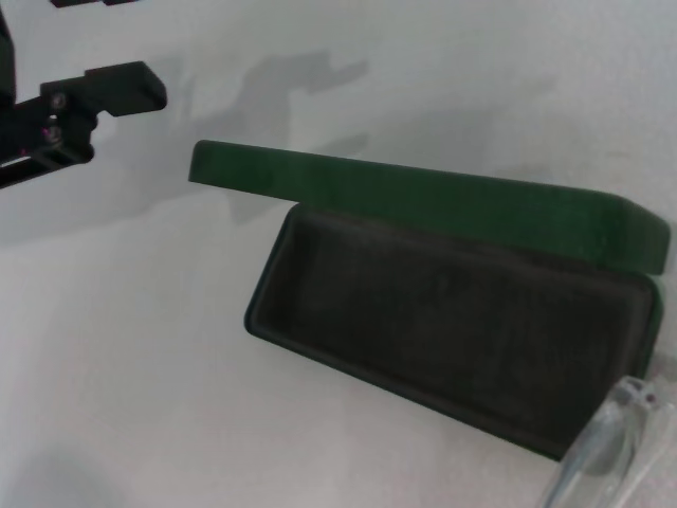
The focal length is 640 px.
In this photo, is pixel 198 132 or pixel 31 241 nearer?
pixel 198 132

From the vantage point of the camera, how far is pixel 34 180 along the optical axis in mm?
464

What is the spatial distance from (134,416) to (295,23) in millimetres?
227

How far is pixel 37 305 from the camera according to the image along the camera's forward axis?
40.9 centimetres

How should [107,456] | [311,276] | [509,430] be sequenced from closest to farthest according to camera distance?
[509,430] < [311,276] < [107,456]

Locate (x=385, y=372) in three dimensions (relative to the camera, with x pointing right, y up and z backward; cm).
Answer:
(1.5, -4.4, -24.4)

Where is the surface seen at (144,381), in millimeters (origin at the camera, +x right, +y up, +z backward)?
(-103, -64, -331)

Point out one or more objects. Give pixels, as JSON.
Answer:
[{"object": "glasses", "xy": [608, 446]}]

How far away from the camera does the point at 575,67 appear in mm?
254

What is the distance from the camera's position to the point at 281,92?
0.346m

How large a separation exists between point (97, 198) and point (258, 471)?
0.225 meters

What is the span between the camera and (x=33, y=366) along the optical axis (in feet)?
1.280

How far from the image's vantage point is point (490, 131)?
0.868 ft

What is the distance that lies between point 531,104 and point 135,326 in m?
0.231

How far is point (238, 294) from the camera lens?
0.313 meters

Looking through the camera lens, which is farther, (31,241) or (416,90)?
(31,241)

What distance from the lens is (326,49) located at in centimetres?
33.8

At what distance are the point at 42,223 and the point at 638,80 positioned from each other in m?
0.374
